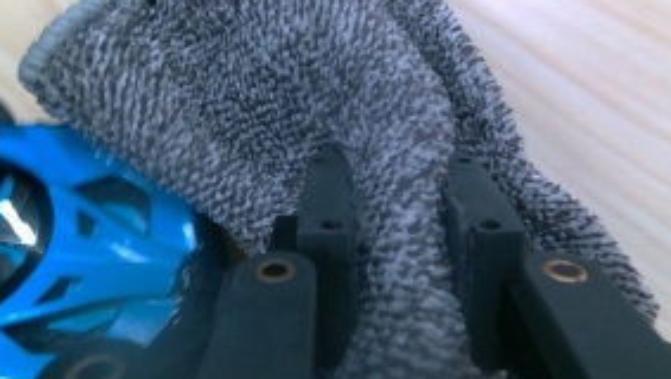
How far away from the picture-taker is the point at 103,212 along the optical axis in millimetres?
95

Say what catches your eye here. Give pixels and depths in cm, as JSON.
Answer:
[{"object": "grey knitted cloth", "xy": [316, 88], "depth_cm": 11.1}]

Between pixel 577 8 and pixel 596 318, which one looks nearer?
pixel 596 318

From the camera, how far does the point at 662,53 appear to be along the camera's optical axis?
0.175 m

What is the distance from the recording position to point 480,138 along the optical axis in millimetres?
115

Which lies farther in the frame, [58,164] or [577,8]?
[577,8]

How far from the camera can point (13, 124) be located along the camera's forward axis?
13.4 centimetres

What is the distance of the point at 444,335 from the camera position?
8.0 centimetres

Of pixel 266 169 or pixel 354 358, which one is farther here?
pixel 266 169

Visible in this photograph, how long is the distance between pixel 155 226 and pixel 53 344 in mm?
32

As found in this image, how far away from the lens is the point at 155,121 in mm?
99

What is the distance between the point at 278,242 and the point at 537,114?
0.120m

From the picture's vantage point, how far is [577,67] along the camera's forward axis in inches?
6.97

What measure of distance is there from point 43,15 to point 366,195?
0.197 metres

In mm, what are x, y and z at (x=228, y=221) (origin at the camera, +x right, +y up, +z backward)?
(-20, -6, -99)

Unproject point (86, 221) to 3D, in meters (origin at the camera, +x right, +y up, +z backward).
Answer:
(-0.046, -0.006, -0.097)

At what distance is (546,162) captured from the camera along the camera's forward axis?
163 mm

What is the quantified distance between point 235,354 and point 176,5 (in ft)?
0.261
